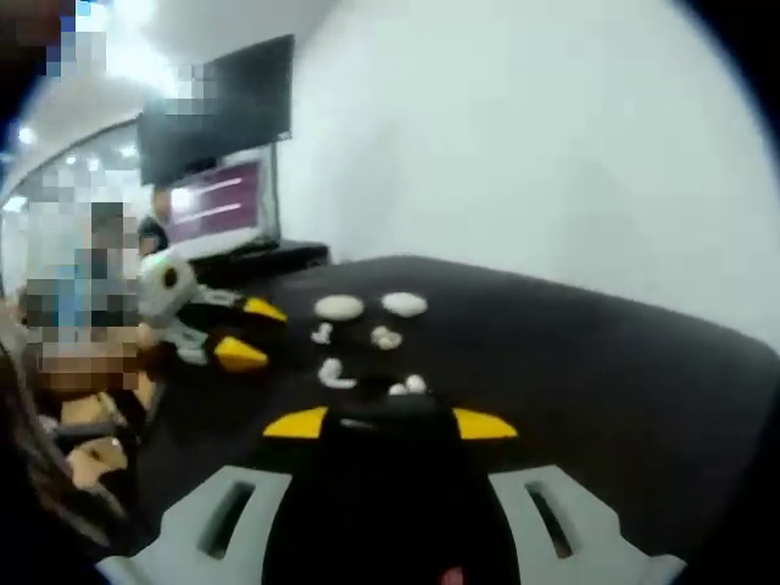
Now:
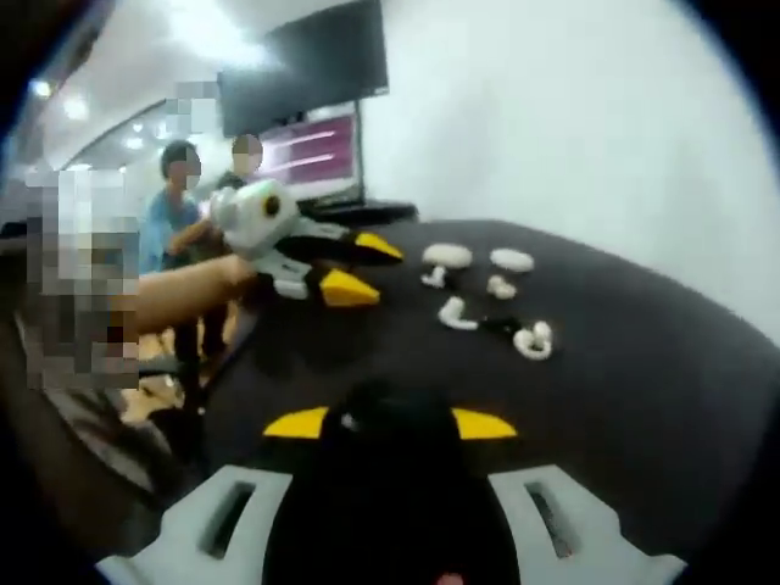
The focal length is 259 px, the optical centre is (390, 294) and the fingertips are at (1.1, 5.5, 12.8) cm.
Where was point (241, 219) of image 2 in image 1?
[146, 290]
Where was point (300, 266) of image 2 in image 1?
[198, 334]
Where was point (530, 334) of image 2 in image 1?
[404, 388]
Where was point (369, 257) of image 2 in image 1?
[258, 322]
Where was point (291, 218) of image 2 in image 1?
[190, 287]
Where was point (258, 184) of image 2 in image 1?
[159, 255]
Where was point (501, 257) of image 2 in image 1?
[393, 303]
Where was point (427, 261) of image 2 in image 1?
[318, 316]
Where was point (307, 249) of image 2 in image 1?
[206, 315]
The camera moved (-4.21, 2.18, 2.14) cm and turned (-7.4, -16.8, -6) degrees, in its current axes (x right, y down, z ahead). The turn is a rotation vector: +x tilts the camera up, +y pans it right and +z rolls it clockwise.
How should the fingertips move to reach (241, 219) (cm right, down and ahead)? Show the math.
Match in image 1: (146, 290)
Lens distortion: too large to triangulate
Estimated depth ≈ 20.6 cm
Right of the camera ≈ -13.9 cm
Down from the camera ≈ -7.0 cm
From the fingertips = (right, down, depth) - fingertips = (-13.9, -7.0, 20.6) - (1.1, 5.5, 12.8) = (-15.0, -12.5, 7.8) cm
If I closed now, would that point be between the fingertips? no
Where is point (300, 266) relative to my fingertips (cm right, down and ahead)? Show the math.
Match in image 1: (198, 334)
Lens distortion: too large to triangulate
Estimated depth ≈ 23.2 cm
Right of the camera ≈ -8.5 cm
Down from the camera ≈ -2.7 cm
From the fingertips = (right, down, depth) - fingertips = (-8.5, -2.7, 23.2) - (1.1, 5.5, 12.8) = (-9.6, -8.2, 10.4) cm
If I closed now, would that point be between the fingertips? no
